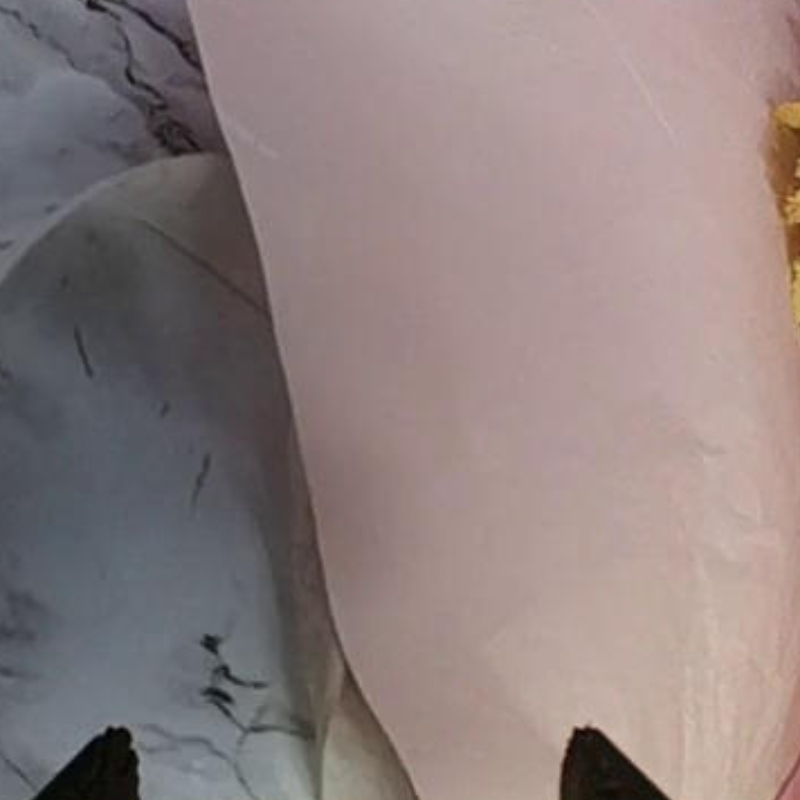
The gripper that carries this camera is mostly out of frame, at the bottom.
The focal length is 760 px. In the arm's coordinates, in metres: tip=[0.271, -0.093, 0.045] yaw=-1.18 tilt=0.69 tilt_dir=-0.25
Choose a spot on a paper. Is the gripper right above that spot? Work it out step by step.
Paper: pixel (603, 508)
Spot straight below the gripper: (247, 694)
Error right in the image ≈ 0.088 m
Error up in the image ≈ 0.030 m
Image right, in the arm's axes = (cos(yaw), sin(yaw)) = (cos(-1.18), sin(-1.18)) = (0.381, -0.925)
Image up, in the arm's axes = (-sin(yaw), cos(yaw)) = (0.925, 0.381)
Move = error right × image right + error up × image up = 0.088 × (0.381, -0.925) + 0.030 × (0.925, 0.381) = (0.061, -0.070) m
Target = tip + move = (0.271, -0.093) + (0.061, -0.070) = (0.332, -0.163) m
Distance to move = √(0.061² + (-0.070)²) = 0.093 m
Lined up (within 0.02 m)? 0.093 ≥ 0.02, so no
